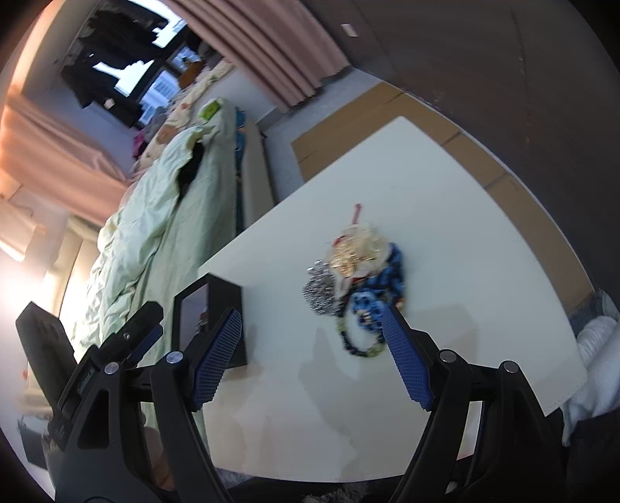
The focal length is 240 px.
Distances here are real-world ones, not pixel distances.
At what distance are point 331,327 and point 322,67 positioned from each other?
1683mm

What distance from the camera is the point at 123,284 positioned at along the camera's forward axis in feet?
2.410

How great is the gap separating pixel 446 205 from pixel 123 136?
2.985 meters

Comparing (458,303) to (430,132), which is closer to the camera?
(458,303)

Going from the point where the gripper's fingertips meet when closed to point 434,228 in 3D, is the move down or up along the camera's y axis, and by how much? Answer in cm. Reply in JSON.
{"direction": "up", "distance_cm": 5.5}

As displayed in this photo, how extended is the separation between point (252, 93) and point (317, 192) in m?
1.547

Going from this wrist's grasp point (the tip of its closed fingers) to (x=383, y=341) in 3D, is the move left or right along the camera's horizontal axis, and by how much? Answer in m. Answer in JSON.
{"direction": "right", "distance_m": 0.062}

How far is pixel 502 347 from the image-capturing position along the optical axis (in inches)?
4.88

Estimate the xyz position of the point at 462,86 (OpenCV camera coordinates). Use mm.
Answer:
(471, -500, 496)

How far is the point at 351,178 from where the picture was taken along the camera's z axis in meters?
0.290

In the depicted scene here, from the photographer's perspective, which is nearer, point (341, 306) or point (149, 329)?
point (149, 329)

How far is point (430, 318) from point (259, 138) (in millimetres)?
1491

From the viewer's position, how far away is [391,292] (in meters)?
0.192

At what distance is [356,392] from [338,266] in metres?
0.128

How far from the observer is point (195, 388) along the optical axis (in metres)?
0.062

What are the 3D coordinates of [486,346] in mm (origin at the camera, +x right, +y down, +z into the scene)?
(134, 75, 133)

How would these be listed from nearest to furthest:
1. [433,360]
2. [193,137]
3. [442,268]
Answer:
[433,360] < [442,268] < [193,137]

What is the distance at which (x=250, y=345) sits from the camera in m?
0.279

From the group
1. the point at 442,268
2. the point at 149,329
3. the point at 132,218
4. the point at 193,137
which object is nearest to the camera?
the point at 149,329

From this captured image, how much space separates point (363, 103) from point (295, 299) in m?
1.222

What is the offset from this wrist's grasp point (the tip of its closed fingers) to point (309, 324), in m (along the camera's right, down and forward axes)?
(-0.002, 0.044, 0.114)

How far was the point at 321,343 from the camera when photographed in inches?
8.89

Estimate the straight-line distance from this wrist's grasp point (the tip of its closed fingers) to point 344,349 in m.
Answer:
0.103

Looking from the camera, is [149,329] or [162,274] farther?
[162,274]

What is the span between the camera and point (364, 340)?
201mm

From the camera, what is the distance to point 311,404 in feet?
0.654

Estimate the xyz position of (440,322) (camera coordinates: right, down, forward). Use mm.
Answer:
(105, 60, 166)
